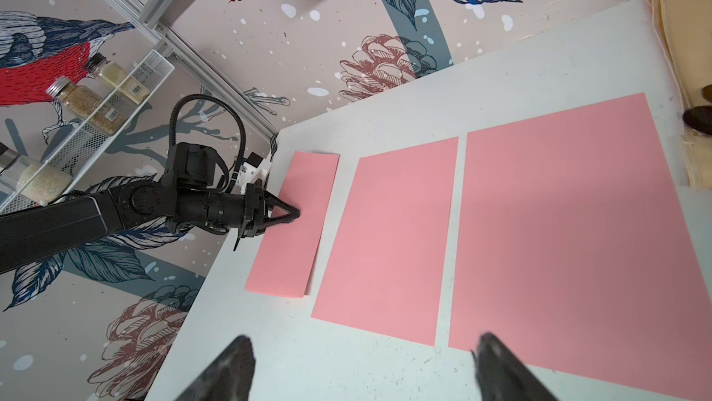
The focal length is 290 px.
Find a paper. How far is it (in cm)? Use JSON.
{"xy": [578, 278], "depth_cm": 28.5}
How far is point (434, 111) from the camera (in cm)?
54.6
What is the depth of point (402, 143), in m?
0.55
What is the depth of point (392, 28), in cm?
61.0
